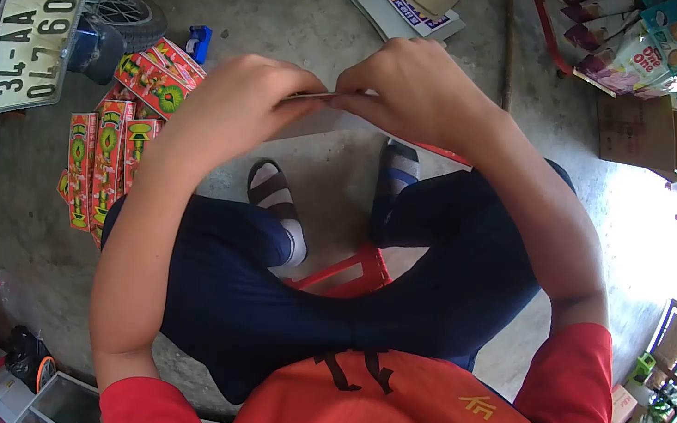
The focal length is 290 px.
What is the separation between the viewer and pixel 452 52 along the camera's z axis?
65.4 cm

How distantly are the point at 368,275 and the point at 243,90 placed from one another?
0.51 meters

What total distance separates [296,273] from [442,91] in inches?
25.07

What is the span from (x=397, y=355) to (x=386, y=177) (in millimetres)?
441

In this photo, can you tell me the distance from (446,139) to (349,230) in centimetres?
55.0

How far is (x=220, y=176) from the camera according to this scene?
0.68 m

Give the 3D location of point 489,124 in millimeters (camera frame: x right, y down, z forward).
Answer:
(112, -63, 180)

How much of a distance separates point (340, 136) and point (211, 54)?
1.319 feet

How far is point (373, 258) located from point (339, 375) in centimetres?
38.7

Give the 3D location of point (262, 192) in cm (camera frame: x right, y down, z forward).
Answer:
(-18.3, -4.6, 67.3)

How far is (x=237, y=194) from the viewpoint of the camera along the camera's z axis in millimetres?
678

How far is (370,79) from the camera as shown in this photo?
0.639 feet

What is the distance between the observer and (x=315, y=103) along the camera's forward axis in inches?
9.80

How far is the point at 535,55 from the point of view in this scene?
64.4 centimetres

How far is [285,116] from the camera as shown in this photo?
0.23 m

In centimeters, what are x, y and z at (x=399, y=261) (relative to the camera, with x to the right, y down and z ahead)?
(16.1, 13.1, 73.5)

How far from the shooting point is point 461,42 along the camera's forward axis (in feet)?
2.12

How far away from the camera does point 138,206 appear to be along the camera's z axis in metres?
0.18
